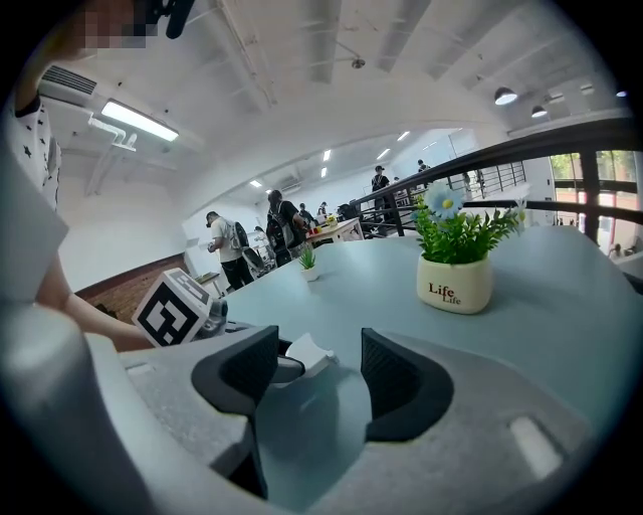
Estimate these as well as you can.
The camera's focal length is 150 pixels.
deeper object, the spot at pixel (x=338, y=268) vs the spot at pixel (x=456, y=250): The spot at pixel (x=338, y=268)
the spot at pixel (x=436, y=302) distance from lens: 0.192 m
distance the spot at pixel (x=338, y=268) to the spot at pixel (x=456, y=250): 0.402 m
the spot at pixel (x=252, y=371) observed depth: 0.065 m
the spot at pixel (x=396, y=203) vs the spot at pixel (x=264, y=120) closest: The spot at pixel (x=396, y=203)
